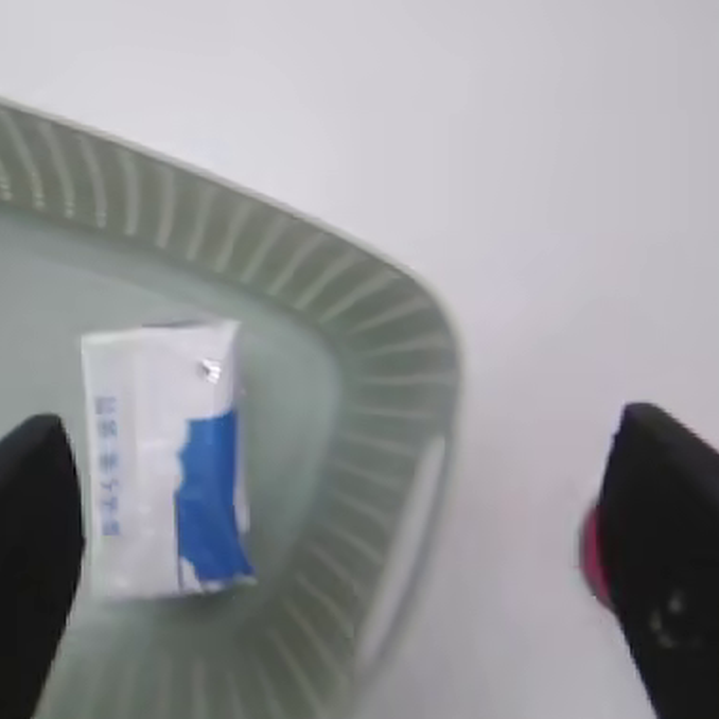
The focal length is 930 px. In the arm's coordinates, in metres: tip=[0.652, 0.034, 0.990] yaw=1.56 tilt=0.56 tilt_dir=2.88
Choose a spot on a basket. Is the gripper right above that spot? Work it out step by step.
Basket: at (373, 364)
Going straight down, the gripper lands at: (244, 427)
Offset right in the picture ≈ 0.044 m
Offset up in the picture ≈ 0.022 m
Picture right, in the arm's axes = (cos(yaw), sin(yaw)) = (cos(1.56), sin(1.56)) = (0.011, 1.000)
Picture up, in the arm's axes = (-sin(yaw), cos(yaw)) = (-1.000, 0.011)
Move = offset right × picture right + offset up × picture up = 0.044 × (0.011, 1.000) + 0.022 × (-1.000, 0.011) = (-0.022, 0.044) m
Target = tip + move = (0.652, 0.034) + (-0.022, 0.044) = (0.630, 0.078) m
Distance to move = √((-0.022)² + 0.044²) = 0.049 m
Lined up (within 0.02 m)? 0.049 ≥ 0.02, so no
